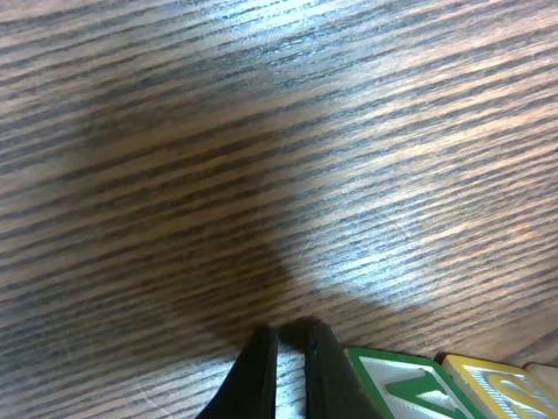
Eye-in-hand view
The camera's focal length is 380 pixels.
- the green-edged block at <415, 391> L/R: right
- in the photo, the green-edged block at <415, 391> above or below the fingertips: below
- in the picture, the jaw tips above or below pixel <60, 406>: above
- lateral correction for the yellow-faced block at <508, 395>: right
